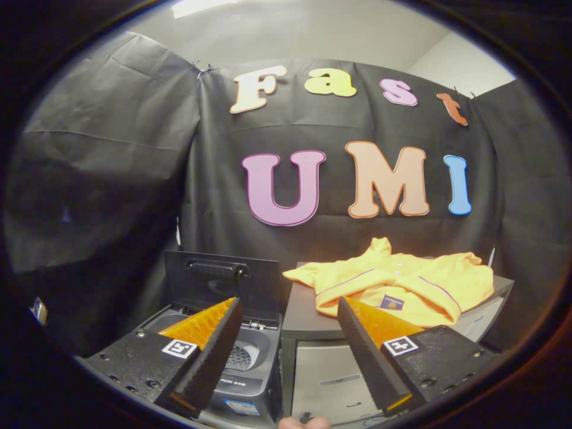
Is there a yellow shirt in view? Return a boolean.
True
